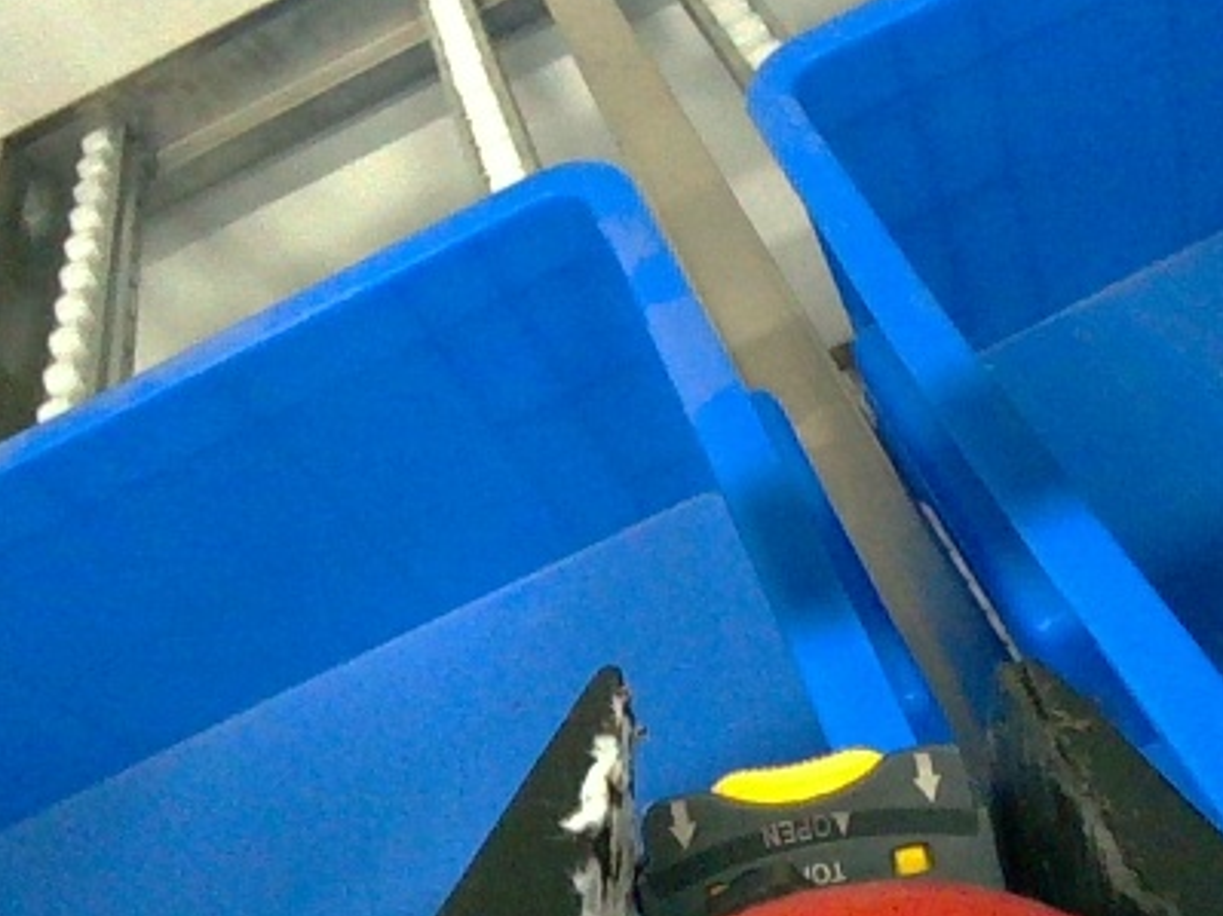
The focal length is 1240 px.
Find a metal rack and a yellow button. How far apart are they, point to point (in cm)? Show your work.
Metal rack: at (19, 307), depth ≈ 84.1 cm
Yellow button: at (822, 776), depth ≈ 9.2 cm
Difference across the image ≈ 49.7 cm
Depth difference = 84.1 - 9.2 = 74.9 cm
Straight-line distance = √(difference across the image² + depth difference²) = √(49.7² + 74.9²) = 89.9 cm
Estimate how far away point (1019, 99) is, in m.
0.407
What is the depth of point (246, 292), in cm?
103.6
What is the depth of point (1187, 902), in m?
0.068
